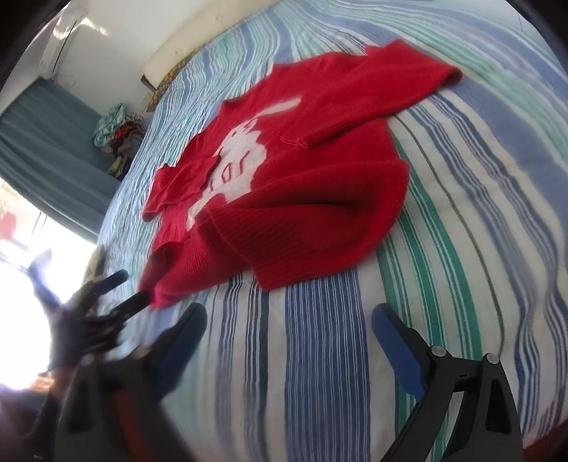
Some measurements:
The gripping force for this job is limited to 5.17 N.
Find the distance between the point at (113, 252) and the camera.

528 mm

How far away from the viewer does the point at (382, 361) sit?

94 mm

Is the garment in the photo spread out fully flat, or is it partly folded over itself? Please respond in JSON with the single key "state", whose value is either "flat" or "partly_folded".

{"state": "partly_folded"}

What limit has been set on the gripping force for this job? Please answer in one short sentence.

The gripping force is limited to 5.17 N.

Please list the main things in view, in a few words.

Red garment, striped cover, black gripper parts

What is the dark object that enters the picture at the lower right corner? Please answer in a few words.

A black gripper finger

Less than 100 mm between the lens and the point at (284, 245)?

no

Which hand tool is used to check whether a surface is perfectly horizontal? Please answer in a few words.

A spirit level

